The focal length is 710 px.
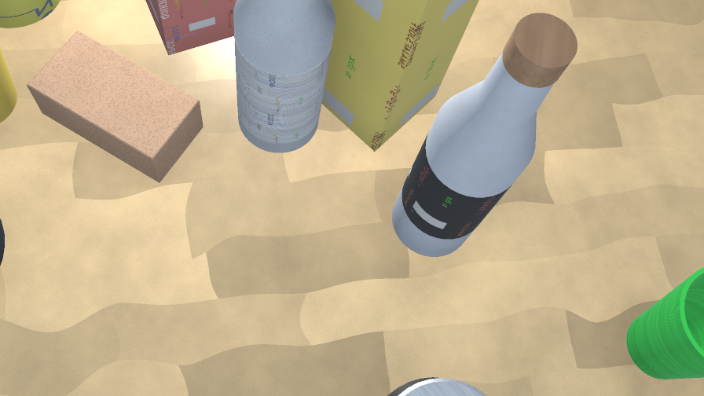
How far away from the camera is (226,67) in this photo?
563 millimetres

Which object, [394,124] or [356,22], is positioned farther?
[394,124]

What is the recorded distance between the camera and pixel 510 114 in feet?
1.169

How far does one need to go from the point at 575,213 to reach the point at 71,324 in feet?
1.238

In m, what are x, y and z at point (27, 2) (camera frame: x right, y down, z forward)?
(-0.242, -0.146, 0.528)

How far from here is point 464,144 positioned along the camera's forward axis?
38.5cm

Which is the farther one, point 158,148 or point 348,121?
point 348,121

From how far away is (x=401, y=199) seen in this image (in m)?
0.498

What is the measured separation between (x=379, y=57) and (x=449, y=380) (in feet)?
0.683

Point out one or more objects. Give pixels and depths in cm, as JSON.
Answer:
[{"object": "bottle", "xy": [482, 140], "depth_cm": 37.7}, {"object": "box", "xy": [117, 105], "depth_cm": 49.3}]

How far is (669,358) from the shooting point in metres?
0.463

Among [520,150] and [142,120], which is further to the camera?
[142,120]

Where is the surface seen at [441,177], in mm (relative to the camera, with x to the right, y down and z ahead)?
(53, -12, 416)

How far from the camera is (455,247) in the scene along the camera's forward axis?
1.689ft

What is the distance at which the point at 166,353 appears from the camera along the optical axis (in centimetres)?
47.3

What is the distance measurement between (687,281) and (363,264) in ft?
0.701

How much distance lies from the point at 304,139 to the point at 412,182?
0.112 m

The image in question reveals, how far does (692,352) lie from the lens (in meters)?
0.433
